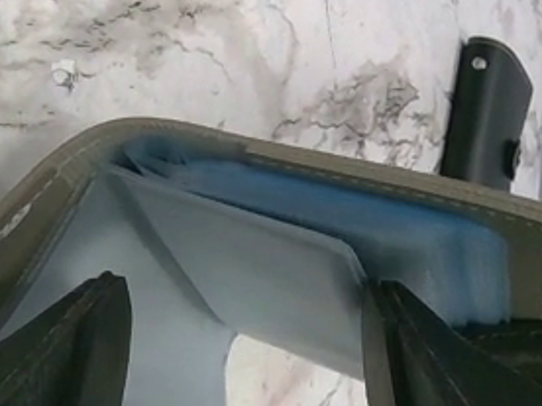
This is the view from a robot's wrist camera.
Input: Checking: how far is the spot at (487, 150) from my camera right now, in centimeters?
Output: roughly 42.1 centimeters
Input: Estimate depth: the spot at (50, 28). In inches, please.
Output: roughly 6.9 inches
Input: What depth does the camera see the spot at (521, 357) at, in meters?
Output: roughly 0.162 meters
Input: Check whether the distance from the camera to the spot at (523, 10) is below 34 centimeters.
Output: no
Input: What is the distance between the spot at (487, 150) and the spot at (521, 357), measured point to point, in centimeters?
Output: roughly 27.4 centimeters
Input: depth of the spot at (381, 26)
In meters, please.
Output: roughly 0.331 meters
